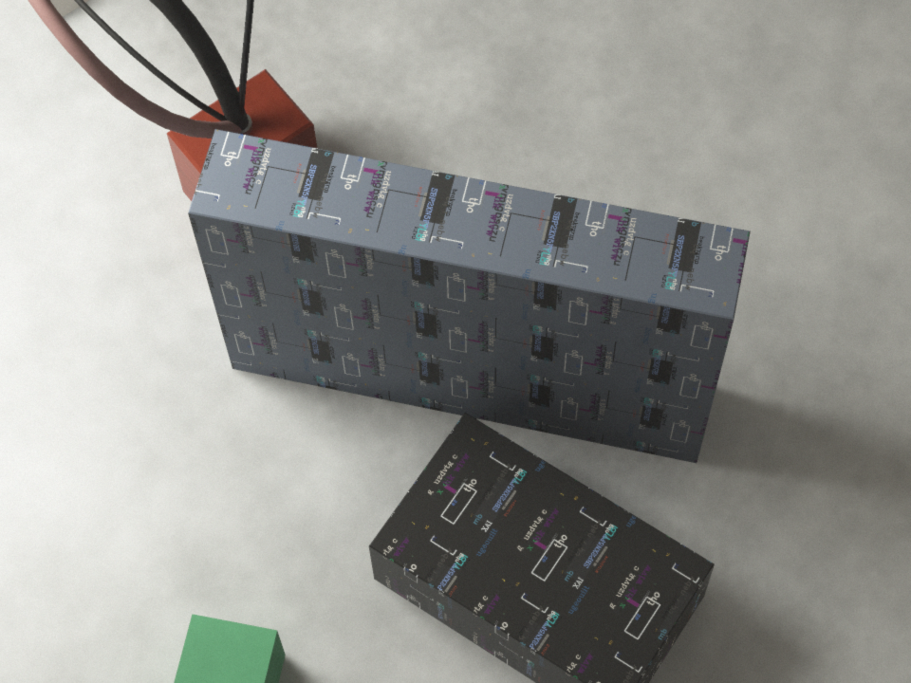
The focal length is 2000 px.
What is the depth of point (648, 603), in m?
1.13
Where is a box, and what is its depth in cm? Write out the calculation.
Position in the image: (537, 564)
Endpoints: (408, 491), (669, 650)
Apparent size = sqrt((669 - 408)^2 + (650 - 491)^2) = 306 px
Physical size ≈ 17.5 cm
Depth = focal length * physical size / apparent size = 2000 * 17.5 / 306 = 114.4 cm
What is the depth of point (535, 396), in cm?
119.2
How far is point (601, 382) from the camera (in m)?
1.15
